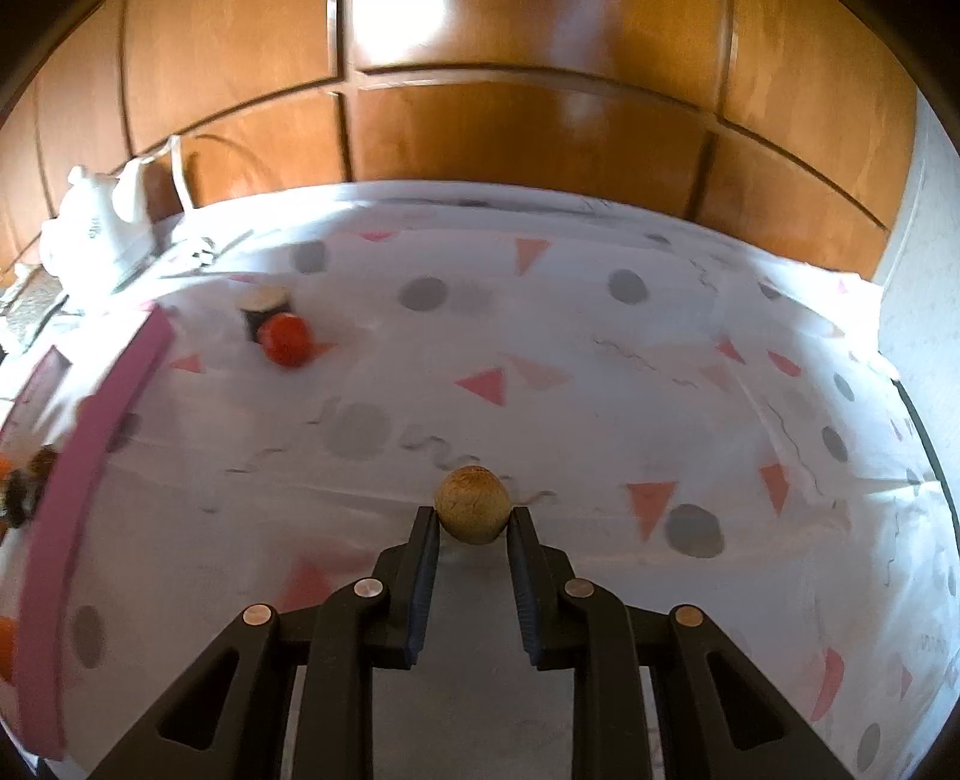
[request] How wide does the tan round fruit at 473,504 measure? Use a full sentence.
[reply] The tan round fruit at 473,504 measures 25 mm across.
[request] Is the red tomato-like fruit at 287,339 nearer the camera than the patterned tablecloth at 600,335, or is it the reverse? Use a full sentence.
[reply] Weighing the red tomato-like fruit at 287,339 against the patterned tablecloth for camera distance, the nearer is the red tomato-like fruit.
